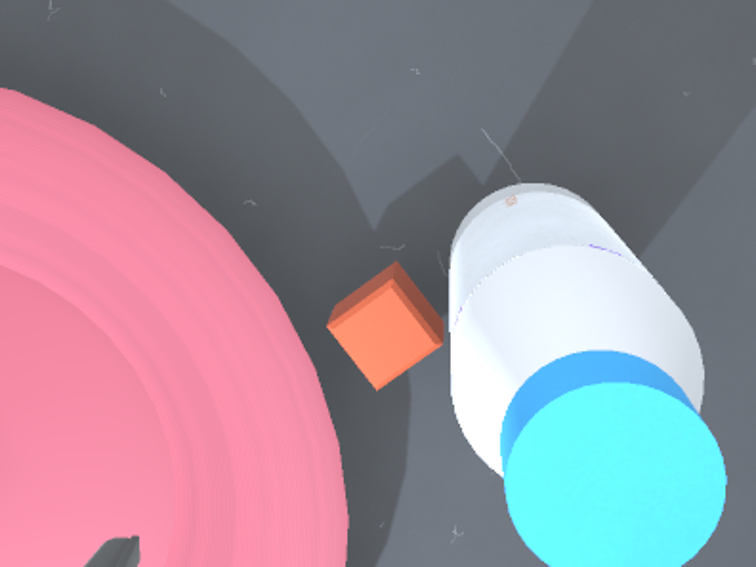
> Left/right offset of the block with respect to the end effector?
0.3 centimetres right
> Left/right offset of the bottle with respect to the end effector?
2.8 centimetres right
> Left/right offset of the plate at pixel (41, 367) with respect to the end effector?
9.5 centimetres left
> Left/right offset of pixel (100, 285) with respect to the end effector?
7.5 centimetres left
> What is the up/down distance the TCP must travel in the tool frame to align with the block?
1.2 centimetres up
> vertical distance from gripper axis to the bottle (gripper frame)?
3.7 centimetres up
